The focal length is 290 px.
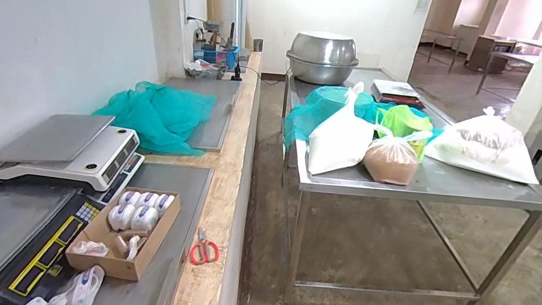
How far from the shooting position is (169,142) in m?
1.35

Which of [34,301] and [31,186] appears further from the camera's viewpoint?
[31,186]

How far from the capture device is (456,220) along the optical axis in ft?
7.31

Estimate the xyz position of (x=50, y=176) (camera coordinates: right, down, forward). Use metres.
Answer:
(-0.635, 0.068, 0.828)

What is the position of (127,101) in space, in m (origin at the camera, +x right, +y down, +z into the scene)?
(-0.667, -0.237, 1.340)

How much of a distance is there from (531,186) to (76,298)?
5.511 ft

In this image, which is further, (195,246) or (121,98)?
(121,98)

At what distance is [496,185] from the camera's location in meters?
1.25

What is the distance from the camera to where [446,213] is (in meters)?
2.32

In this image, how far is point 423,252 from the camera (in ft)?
6.28

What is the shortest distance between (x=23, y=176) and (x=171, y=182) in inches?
17.46

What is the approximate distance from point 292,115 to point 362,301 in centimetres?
109.0

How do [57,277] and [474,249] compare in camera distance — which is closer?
[57,277]

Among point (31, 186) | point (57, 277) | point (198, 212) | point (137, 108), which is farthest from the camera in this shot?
point (137, 108)

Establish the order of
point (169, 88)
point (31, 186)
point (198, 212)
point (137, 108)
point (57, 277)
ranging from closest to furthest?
1. point (57, 277)
2. point (31, 186)
3. point (198, 212)
4. point (137, 108)
5. point (169, 88)

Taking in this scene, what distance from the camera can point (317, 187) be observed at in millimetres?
1147

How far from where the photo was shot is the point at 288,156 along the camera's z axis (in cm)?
232.6

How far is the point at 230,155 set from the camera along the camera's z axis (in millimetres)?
1347

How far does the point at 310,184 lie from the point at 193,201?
0.45 metres

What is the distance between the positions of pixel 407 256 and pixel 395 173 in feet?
3.39

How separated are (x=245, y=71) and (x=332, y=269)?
1.78 metres

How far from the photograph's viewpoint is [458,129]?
1.29 meters

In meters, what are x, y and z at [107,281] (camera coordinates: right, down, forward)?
(-0.410, 0.324, 0.719)
